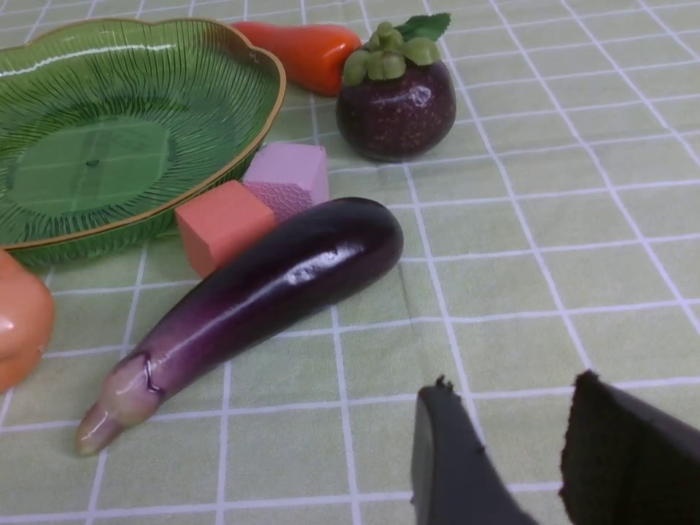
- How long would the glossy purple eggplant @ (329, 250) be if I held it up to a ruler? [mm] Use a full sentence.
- A ruler laid along the glossy purple eggplant @ (329, 250) would read about 146 millimetres.
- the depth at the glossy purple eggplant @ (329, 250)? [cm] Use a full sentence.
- The camera is separated from the glossy purple eggplant @ (329, 250) by 27.9 centimetres.
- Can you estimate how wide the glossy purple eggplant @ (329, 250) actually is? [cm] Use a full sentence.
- Width-wise, the glossy purple eggplant @ (329, 250) comes in at 3.4 centimetres.
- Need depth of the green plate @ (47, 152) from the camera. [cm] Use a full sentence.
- The range from the camera to the green plate @ (47, 152) is 43.4 centimetres.
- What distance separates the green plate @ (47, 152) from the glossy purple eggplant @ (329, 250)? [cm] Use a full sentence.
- The Euclidean distance from the green plate @ (47, 152) to the glossy purple eggplant @ (329, 250) measures 23.8 centimetres.
